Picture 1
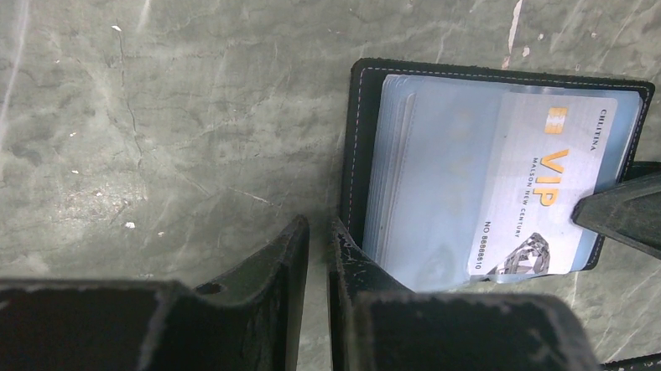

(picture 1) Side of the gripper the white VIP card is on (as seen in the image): right
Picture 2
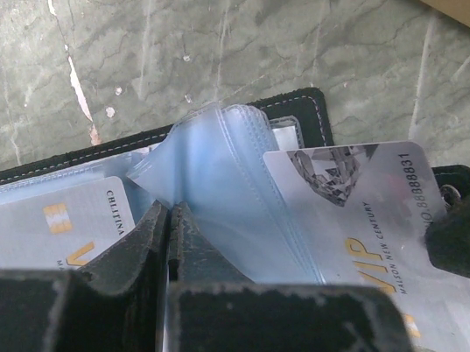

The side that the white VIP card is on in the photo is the left.
